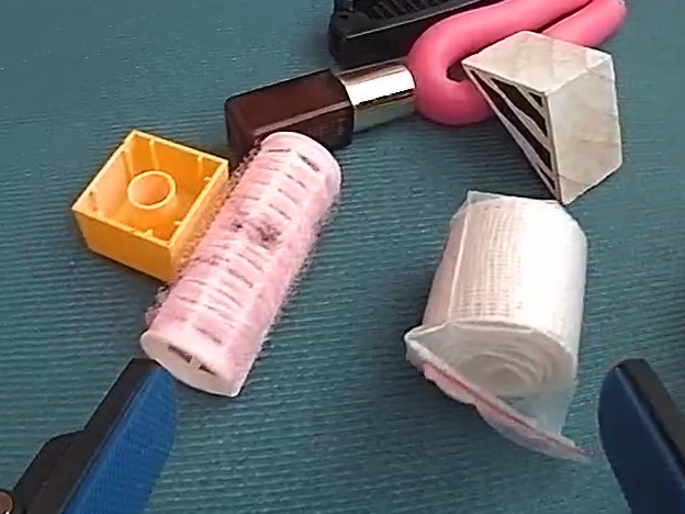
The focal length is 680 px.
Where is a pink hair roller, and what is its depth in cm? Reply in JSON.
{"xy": [247, 276], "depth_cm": 15.5}
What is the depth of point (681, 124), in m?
0.238
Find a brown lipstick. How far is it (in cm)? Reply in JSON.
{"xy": [311, 109], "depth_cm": 19.9}
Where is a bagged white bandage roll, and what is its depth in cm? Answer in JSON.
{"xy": [505, 308], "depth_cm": 14.1}
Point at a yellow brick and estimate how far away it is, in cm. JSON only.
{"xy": [147, 204], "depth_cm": 17.6}
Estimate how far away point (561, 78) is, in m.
0.192
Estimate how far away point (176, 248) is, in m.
0.161
